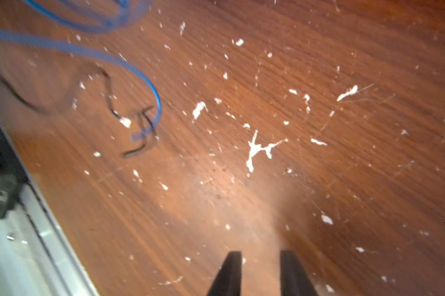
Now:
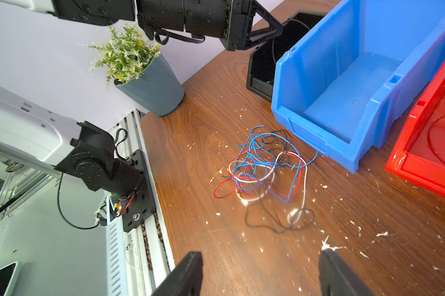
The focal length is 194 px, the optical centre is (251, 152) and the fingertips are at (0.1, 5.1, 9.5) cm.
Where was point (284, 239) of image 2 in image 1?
[192, 159]
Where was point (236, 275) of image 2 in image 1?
[146, 239]
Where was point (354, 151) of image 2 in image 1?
out of view
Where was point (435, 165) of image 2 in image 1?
out of view
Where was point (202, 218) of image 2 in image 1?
[79, 168]
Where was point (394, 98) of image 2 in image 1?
out of view
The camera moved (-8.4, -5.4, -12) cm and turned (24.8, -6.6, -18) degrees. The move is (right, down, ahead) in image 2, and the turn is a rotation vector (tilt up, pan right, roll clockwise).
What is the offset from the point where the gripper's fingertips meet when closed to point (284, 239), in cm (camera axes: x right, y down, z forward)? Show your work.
Same point in image 1: (192, 159)
Lens distortion: small
Corrected for the turn = (192, 159) rotated by (-24.8, 6.6, 18) degrees = (198, 230)
Parallax in x = 198 - 284 = -86 px
Pixels from centre = 198 - 251 = -53 px
Depth = (focal length · move right - pixels from centre · move ahead) / parallax = (194 · (-8.4) - (-53) · (-12)) / (-86) = (-1629.6 - 636) / (-86) = -2265.6 / (-86) = 26.3 cm
Right of the camera ≈ 4.5 cm
Down from the camera ≈ 11.1 cm
Offset = (right, down, depth) - fingertips = (4.5, 11.1, 26.3) - (0.1, 5.1, 9.5) = (4.4, 6.0, 16.8) cm
Would the fingertips close on that exact spot? no
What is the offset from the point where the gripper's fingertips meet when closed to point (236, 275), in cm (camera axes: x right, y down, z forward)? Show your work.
Same point in image 1: (146, 239)
Lens distortion: small
Corrected for the turn = (146, 239) rotated by (-24.8, 6.6, 18) degrees = (106, 310)
Parallax in x = 106 - 236 = -130 px
Pixels from centre = 106 - 251 = -145 px
Depth = (focal length · move right - pixels from centre · move ahead) / parallax = (194 · (-8.4) - (-145) · (-12)) / (-130) = (-1629.6 - 1740) / (-130) = -3369.6 / (-130) = 25.9 cm
Right of the camera ≈ -2.1 cm
Down from the camera ≈ 15.5 cm
Offset = (right, down, depth) - fingertips = (-2.1, 15.5, 25.9) - (0.1, 5.1, 9.5) = (-2.2, 10.4, 16.4) cm
Would the fingertips close on that exact spot? no
